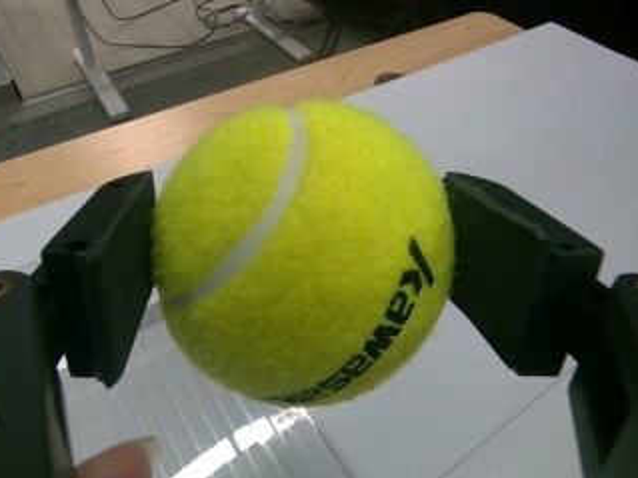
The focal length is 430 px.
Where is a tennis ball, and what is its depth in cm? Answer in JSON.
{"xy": [303, 225], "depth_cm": 7.8}
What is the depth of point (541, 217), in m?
0.08
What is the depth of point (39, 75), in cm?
168.0
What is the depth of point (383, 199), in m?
0.08
